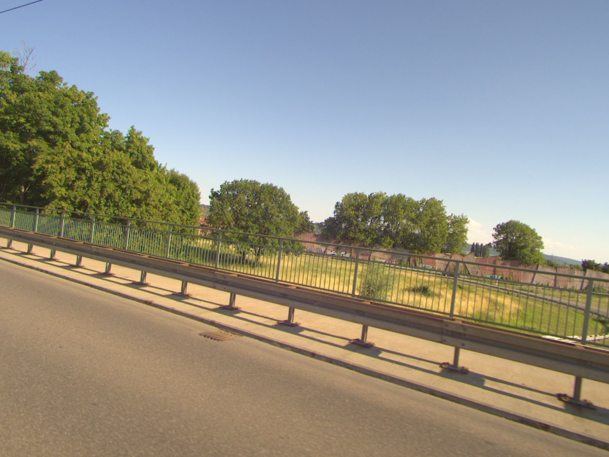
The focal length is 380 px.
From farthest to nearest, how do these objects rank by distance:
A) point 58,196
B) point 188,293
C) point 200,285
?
point 58,196, point 188,293, point 200,285

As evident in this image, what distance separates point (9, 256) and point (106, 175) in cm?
1322

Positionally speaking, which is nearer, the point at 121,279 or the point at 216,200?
the point at 121,279

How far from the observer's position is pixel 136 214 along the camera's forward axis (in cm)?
2189

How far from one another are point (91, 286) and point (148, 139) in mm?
23022

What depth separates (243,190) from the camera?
210 ft

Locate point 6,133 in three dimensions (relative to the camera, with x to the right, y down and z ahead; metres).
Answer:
(-17.75, -5.36, 22.14)

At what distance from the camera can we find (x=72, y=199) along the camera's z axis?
70.8 ft

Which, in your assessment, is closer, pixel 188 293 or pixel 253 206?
pixel 188 293

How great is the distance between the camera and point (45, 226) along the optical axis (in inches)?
678

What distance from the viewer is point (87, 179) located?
73.9 feet

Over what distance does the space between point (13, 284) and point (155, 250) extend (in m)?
6.17

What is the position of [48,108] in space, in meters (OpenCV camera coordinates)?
(-16.93, -7.54, 24.67)

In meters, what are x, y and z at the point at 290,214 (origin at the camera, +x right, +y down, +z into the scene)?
(-2.85, -2.34, 65.58)

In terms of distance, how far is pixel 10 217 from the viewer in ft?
62.3

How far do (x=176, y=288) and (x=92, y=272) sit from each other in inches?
102

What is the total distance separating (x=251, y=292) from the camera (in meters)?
6.39

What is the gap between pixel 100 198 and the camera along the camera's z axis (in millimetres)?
22050

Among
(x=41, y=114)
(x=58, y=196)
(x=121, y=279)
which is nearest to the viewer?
(x=121, y=279)

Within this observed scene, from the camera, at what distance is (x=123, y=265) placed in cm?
817

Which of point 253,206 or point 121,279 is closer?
point 121,279

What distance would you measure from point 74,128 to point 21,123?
5032mm

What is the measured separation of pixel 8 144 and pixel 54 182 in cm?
495
